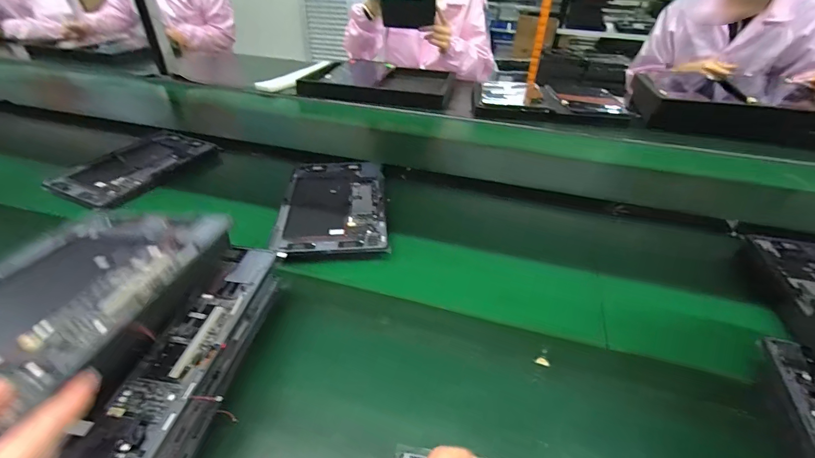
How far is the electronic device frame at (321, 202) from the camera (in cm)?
62.4
